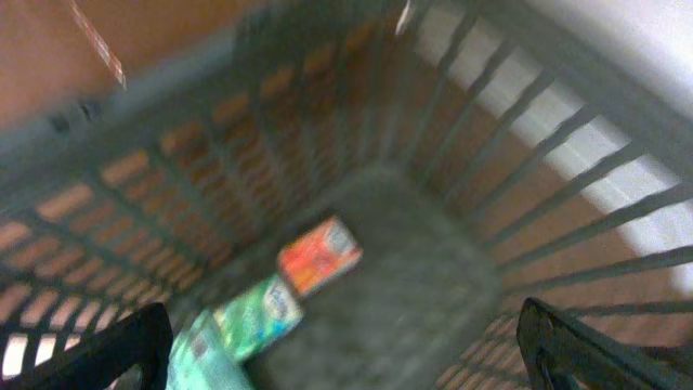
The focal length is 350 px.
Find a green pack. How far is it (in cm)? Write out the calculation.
Position in the image: (258, 317)
Edges: (223, 339), (292, 296)
Apparent size = sqrt((292 - 223)^2 + (339 - 296)^2) = 81 px
Real size: about 7.6 cm
Distance = focal length * real size / apparent size = 350 * 7.6 / 81 = 32.8 cm
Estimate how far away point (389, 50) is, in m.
0.289
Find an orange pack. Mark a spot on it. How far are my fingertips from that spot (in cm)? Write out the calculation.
Where the fingertips would meet: at (344, 320), depth: about 9.5 cm
Orange pack: at (323, 254), depth: about 38.0 cm
Forward = object depth - fingertip depth = 38.0 - 9.5 = 28.5 cm
Right of the fingertips: about -2.6 cm
Down from the fingertips: about 2.9 cm
Total distance = sqrt(forward^2 + right^2 + down^2) = sqrt(28.5^2 + (-2.6)^2 + 2.9^2) = 28.8 cm
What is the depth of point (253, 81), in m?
0.229
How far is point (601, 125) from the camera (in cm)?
22.1
